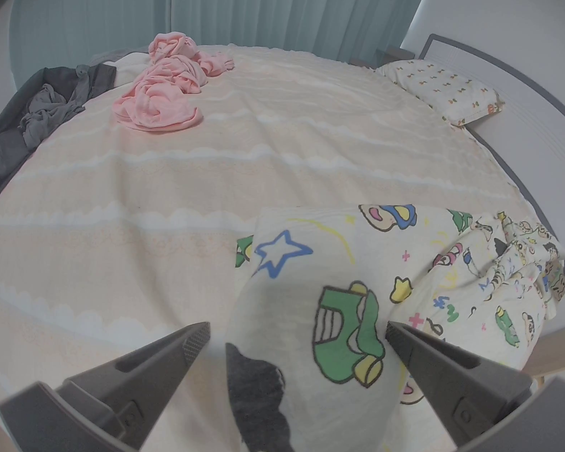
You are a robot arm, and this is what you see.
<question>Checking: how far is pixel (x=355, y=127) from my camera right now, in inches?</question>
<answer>9.6 in</answer>
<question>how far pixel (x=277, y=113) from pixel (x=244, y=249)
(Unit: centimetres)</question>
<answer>19.8 cm</answer>
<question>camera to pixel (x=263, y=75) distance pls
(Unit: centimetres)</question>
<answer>35.9 cm</answer>
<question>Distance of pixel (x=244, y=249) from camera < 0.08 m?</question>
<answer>No</answer>
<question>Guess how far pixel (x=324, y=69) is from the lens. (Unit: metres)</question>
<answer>0.545 m</answer>
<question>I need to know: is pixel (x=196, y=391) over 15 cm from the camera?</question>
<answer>No</answer>
